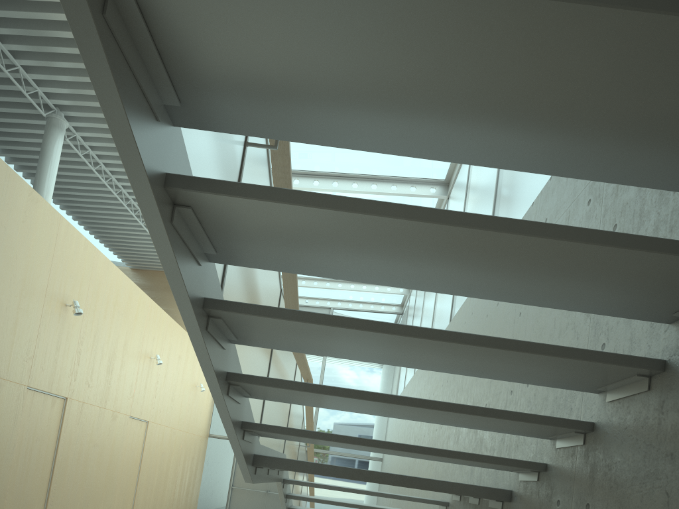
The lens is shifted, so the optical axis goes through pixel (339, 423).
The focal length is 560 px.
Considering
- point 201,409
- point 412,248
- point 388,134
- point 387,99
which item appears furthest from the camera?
point 201,409

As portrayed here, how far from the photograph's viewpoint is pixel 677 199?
189cm

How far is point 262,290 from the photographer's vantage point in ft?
9.74

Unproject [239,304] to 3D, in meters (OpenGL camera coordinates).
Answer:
(-0.33, 0.39, -1.84)

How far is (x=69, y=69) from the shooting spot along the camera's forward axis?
19.5 ft

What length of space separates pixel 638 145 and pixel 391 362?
3.86ft

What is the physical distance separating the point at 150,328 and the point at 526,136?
9.53m

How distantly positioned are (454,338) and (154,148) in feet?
3.37

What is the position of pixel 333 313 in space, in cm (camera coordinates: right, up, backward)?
(-15, 300, -1547)

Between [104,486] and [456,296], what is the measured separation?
613cm

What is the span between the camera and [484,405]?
4239mm

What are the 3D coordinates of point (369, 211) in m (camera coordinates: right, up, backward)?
(0.07, 0.51, -1.37)

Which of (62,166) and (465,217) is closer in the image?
(465,217)

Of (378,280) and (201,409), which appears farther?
(201,409)

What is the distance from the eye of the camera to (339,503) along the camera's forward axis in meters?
5.56

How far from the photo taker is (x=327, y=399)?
245cm

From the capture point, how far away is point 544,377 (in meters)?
2.13

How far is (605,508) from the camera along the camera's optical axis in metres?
2.09

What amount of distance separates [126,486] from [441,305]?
20.5 feet

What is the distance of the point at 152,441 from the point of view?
10.8 metres

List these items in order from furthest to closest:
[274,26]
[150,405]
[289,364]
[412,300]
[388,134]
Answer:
[412,300], [150,405], [289,364], [388,134], [274,26]

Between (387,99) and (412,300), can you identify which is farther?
(412,300)

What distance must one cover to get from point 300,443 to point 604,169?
5433mm
